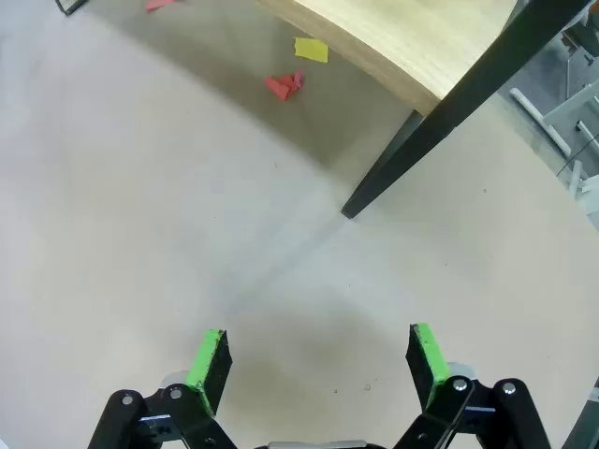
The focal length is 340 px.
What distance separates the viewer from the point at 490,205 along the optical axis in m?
0.248

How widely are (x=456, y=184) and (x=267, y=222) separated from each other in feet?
0.505

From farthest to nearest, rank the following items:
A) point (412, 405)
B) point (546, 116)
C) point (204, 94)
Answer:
point (546, 116), point (204, 94), point (412, 405)

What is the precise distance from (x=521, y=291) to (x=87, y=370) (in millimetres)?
365

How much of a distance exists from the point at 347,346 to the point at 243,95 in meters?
0.214

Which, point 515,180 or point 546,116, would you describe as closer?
point 515,180

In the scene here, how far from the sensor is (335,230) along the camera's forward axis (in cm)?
24.8

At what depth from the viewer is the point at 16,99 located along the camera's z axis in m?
0.278

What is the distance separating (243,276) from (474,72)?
0.645 ft

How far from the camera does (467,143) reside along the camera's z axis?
0.258m

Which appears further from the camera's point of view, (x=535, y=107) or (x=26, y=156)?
(x=535, y=107)

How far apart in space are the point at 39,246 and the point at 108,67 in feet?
0.603

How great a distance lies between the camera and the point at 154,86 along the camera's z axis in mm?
272

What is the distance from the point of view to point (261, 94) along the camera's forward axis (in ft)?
0.878

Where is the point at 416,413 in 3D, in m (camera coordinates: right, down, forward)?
(0.097, 0.138, 0.224)

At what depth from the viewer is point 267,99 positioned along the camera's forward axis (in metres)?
0.267

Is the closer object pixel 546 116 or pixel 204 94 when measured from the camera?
pixel 204 94

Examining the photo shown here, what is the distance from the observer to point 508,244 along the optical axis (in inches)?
9.54

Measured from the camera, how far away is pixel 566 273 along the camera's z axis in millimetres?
236

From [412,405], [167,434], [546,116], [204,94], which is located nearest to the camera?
[167,434]

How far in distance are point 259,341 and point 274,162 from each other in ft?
0.440

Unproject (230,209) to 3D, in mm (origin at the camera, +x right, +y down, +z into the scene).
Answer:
(-44, -18, 252)

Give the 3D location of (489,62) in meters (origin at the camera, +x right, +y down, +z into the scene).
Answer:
(0.061, -0.053, 0.083)
